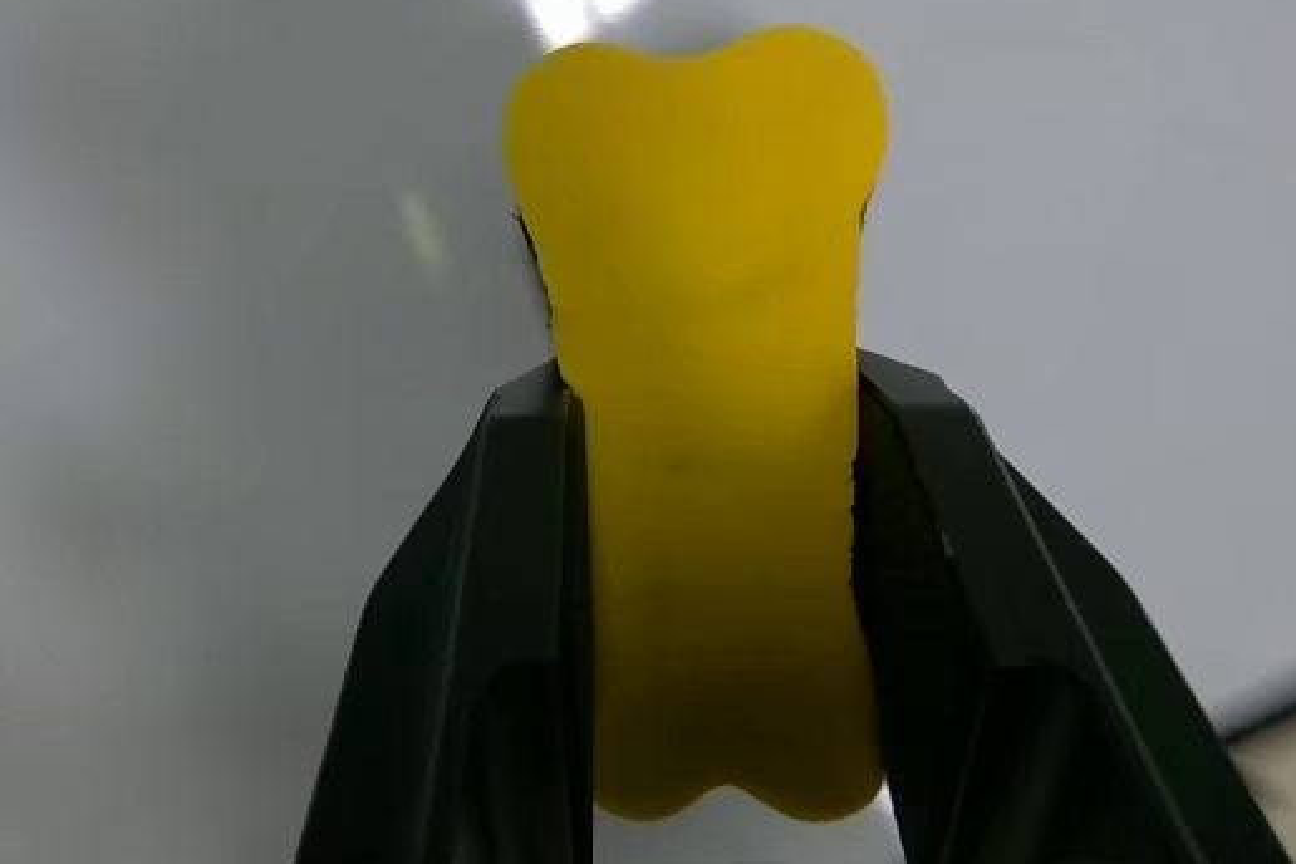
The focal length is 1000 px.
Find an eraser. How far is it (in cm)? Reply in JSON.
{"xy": [707, 430], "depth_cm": 8.0}
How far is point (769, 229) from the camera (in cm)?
8.4
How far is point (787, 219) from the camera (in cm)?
8.4
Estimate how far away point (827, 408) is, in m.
0.081
